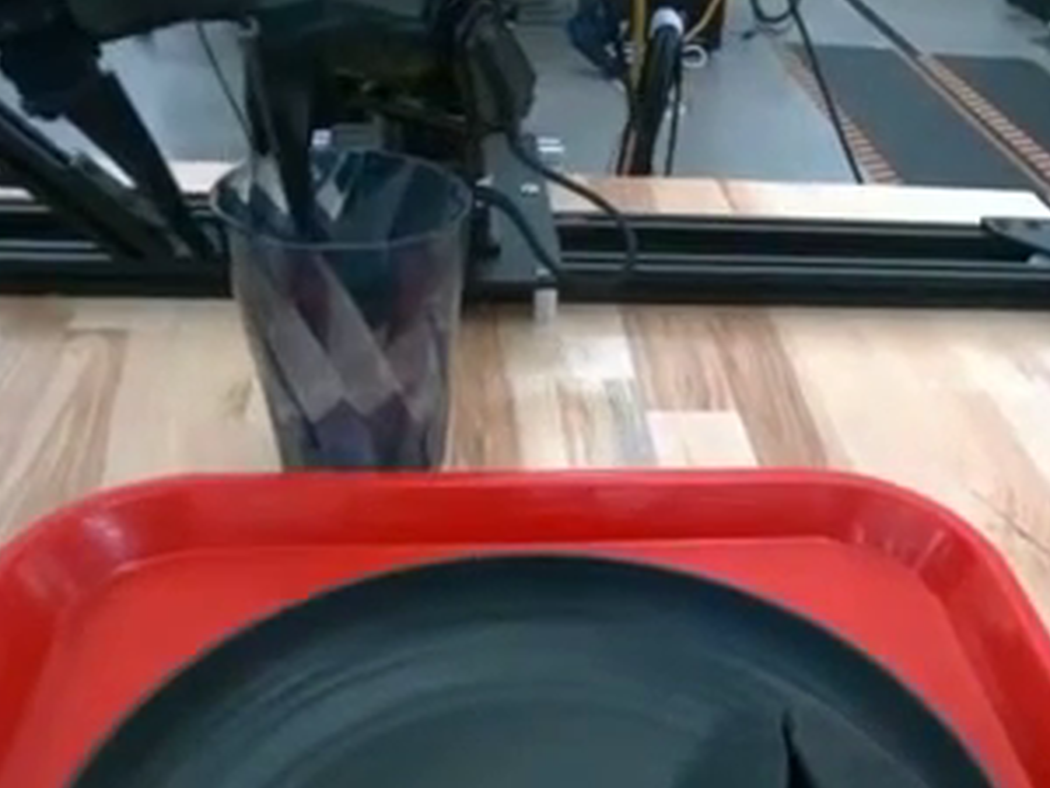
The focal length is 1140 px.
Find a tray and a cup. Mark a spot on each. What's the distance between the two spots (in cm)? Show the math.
Tray: pixel (166, 558), depth: about 40.7 cm
Cup: pixel (351, 271), depth: about 37.4 cm
Gap in the image plane: about 12.1 cm
Depth gap = 40.7 - 37.4 = 3.3 cm
Total distance = sqrt(gap in the image plane^2 + depth gap^2) = sqrt(12.1^2 + 3.3^2) = 12.5 cm
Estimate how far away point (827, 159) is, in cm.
306.4
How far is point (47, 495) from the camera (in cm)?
43.0
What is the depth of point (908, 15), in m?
4.407
